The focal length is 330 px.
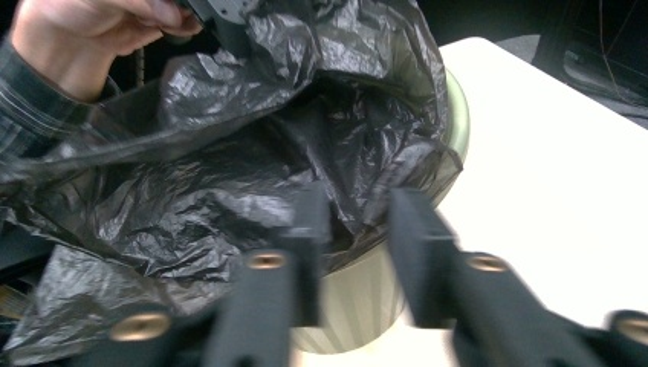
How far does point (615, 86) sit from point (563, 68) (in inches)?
8.09

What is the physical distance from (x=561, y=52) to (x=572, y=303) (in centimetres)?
153.7

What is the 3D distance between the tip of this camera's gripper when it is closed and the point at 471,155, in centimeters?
35.5

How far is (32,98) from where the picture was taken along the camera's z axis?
0.254m

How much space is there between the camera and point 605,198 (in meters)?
0.346

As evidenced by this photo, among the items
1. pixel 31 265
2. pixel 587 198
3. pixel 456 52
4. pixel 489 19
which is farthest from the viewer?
pixel 489 19

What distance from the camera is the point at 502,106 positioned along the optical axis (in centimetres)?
46.9

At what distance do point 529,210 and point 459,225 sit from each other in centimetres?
7.6

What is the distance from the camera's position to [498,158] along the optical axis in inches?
15.97

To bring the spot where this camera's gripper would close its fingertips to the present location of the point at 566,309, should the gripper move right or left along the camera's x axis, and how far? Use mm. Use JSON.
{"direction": "right", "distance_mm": 199}

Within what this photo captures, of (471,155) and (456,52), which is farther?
(456,52)

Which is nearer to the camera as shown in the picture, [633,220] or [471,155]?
[633,220]

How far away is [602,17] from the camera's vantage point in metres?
1.282

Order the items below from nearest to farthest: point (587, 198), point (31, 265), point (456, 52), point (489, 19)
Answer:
point (587, 198)
point (31, 265)
point (456, 52)
point (489, 19)

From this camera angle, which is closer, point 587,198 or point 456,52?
point 587,198

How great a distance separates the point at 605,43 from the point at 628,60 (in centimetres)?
10.6

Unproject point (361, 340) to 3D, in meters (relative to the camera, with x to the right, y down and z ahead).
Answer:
(0.032, 0.132, 0.278)

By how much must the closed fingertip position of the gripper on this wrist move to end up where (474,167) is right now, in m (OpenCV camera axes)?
(0.174, -0.026, 0.290)

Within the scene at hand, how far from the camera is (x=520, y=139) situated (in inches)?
16.54

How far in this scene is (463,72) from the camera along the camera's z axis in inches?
21.22

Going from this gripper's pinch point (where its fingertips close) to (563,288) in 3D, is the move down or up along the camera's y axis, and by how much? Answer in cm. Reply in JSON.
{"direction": "down", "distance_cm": 8.7}

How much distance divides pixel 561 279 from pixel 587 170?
150 mm

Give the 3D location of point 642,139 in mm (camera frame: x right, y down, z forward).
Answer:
(375, -51, 389)

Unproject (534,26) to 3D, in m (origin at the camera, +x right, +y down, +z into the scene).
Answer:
(0.928, -0.690, 1.452)

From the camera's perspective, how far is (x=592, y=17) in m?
1.305

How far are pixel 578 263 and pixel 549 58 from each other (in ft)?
4.871

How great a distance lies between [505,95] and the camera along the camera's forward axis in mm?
483
